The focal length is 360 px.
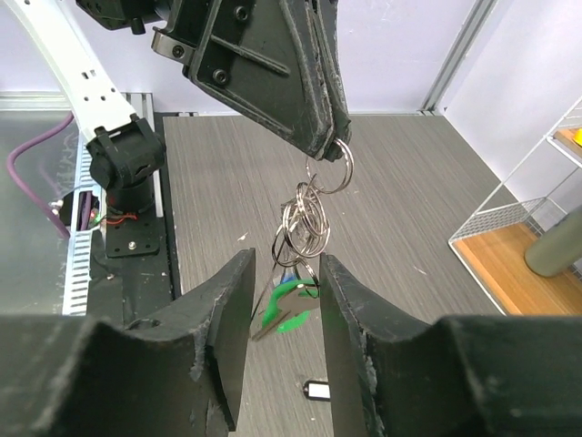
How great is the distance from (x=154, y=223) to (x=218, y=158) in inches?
7.45

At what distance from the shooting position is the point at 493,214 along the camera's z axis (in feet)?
2.01

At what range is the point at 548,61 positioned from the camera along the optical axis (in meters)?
0.69

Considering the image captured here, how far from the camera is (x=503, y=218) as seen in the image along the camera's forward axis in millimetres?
660

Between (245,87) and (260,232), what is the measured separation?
1.342 ft

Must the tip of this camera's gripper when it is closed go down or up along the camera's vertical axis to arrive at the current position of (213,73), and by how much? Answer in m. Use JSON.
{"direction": "up", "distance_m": 0.089}

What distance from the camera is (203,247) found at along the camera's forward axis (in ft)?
1.73

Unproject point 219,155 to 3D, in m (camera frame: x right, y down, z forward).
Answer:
(-0.136, -0.117, 0.665)

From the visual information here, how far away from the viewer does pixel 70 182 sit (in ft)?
1.81

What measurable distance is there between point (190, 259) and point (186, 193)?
13.0cm

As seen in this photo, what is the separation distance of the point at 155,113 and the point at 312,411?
62.0cm

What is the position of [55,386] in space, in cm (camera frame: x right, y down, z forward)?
(-2.1, 1.5, 3.1)

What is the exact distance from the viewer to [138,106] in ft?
2.32

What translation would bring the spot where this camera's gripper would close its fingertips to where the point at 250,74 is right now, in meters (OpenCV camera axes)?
(-0.016, -0.084, 0.014)

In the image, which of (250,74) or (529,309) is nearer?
(250,74)

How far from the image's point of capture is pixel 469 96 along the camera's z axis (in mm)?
864

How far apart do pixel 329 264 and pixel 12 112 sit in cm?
75.0

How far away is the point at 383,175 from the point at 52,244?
1.891ft

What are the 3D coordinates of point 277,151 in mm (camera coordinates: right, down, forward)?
(-29, -131, 703)

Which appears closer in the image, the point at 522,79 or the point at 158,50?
the point at 158,50

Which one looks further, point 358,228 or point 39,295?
point 358,228

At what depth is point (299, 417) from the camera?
0.41m

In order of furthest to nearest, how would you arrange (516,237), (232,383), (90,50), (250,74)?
1. (516,237)
2. (90,50)
3. (250,74)
4. (232,383)

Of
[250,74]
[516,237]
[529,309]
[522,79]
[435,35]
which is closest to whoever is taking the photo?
[250,74]

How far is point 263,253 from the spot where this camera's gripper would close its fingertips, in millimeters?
395

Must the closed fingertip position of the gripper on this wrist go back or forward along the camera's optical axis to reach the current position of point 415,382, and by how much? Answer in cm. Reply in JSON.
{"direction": "back", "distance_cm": 10.2}

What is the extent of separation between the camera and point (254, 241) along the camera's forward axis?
552 millimetres
